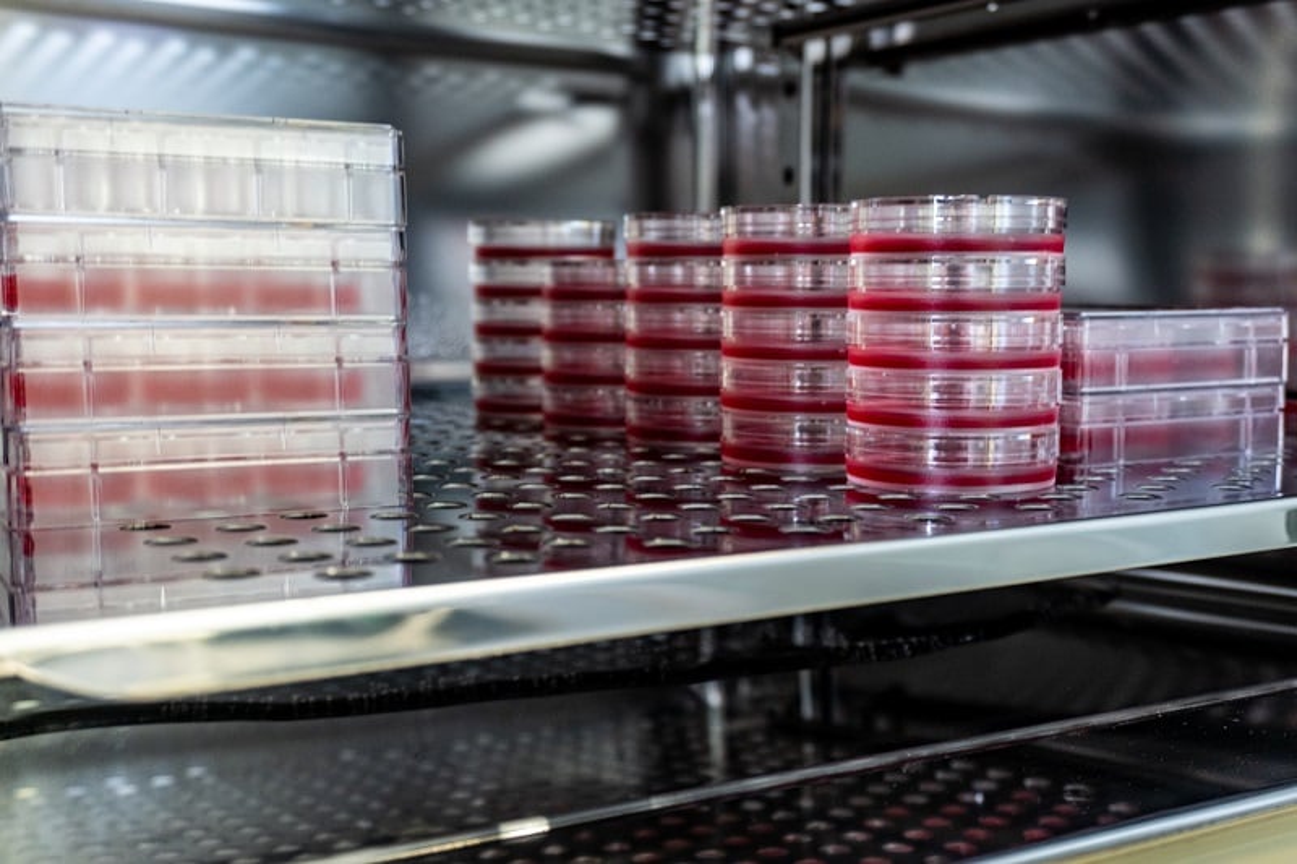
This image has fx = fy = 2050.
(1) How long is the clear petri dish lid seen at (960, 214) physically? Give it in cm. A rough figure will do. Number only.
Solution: 6
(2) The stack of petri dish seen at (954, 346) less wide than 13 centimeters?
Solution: yes
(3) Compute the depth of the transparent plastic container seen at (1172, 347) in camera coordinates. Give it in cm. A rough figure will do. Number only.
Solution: 61
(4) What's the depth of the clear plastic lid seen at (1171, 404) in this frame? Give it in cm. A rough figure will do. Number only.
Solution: 61
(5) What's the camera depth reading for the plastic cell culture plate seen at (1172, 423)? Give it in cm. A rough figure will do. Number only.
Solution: 62
